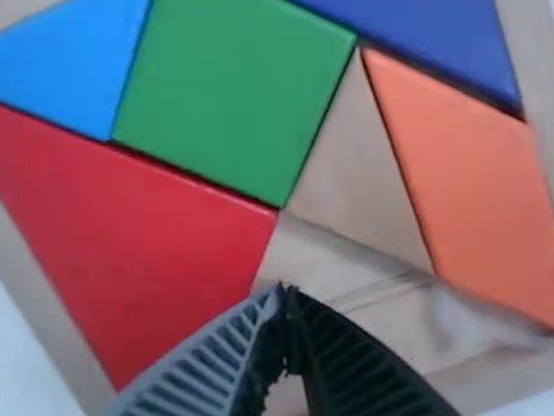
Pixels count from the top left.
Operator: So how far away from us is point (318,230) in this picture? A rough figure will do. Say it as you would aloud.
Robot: one hundred fourteen millimetres
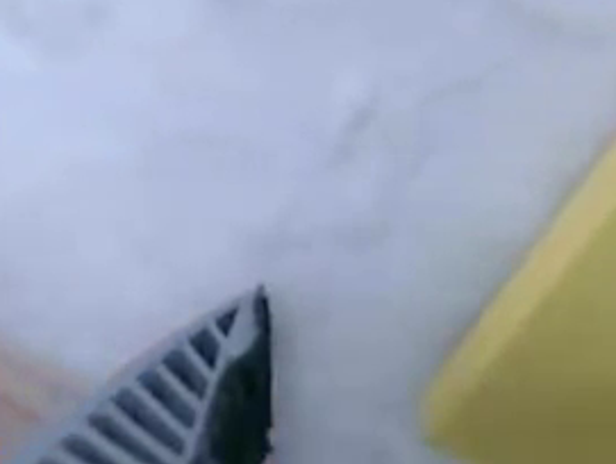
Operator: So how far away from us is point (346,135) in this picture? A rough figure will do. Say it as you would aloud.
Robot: one hundred eleven millimetres
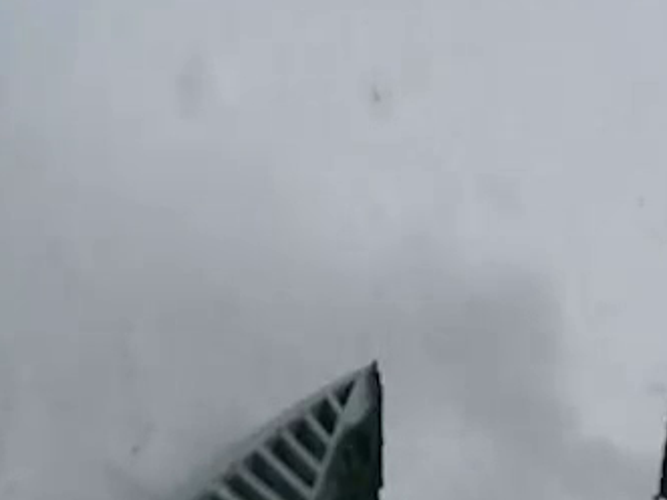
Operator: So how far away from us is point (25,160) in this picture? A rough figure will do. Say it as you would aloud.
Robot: one hundred forty-seven millimetres
